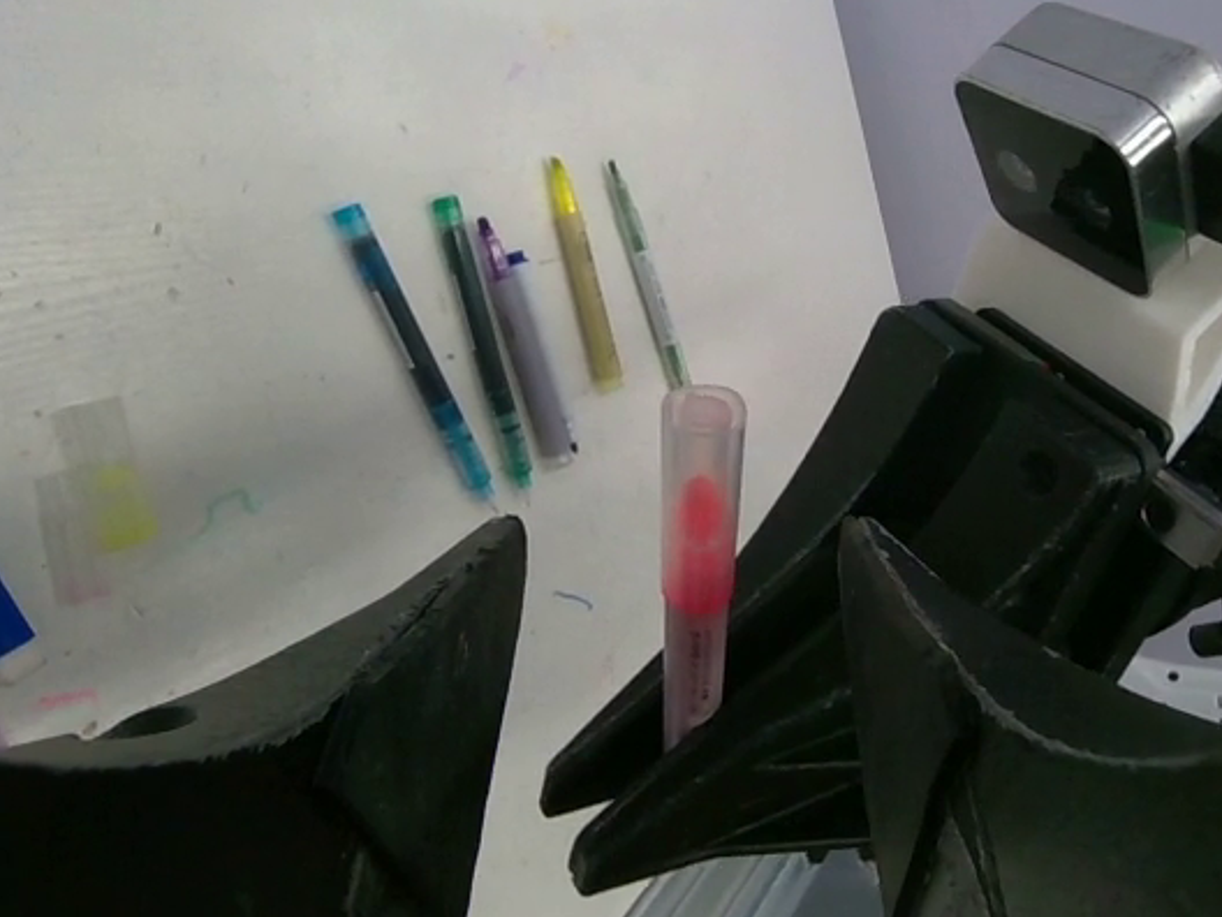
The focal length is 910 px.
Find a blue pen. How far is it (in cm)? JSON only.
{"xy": [355, 228], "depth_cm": 30.3}
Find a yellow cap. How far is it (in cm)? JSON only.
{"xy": [565, 204], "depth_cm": 39.5}
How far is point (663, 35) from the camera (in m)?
0.487
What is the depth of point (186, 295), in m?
0.259
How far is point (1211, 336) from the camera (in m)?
0.161
